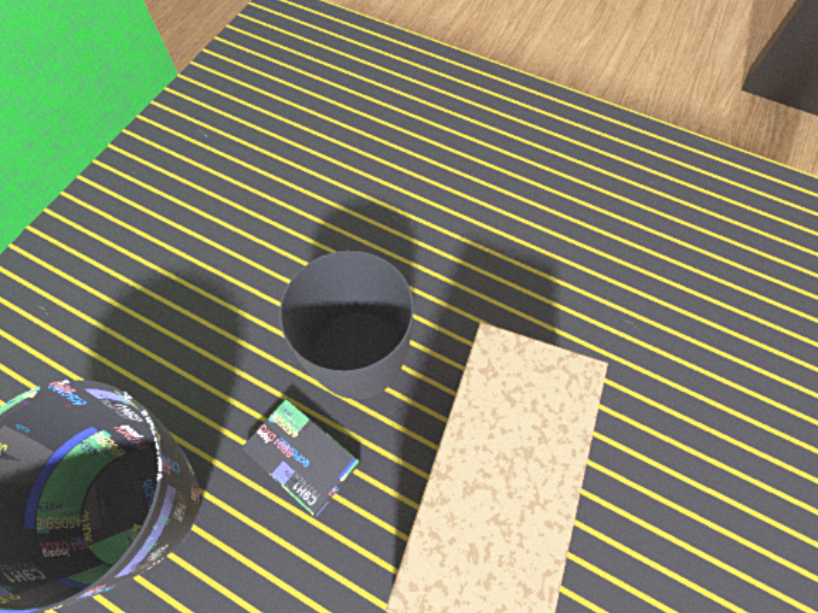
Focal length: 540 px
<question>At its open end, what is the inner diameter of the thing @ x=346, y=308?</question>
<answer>7.2 centimetres</answer>
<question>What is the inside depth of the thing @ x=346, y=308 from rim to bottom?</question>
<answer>7.2 centimetres</answer>
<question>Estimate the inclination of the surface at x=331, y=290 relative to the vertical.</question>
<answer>5°</answer>
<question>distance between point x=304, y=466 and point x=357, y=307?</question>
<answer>11.0 centimetres</answer>
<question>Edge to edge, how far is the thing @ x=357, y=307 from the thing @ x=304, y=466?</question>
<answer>2.0 centimetres</answer>
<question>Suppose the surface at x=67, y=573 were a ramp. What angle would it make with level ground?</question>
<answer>78°</answer>
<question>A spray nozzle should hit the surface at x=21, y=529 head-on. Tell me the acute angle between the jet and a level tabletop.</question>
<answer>10°</answer>
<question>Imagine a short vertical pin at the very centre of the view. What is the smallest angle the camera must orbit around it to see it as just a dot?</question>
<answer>25°</answer>
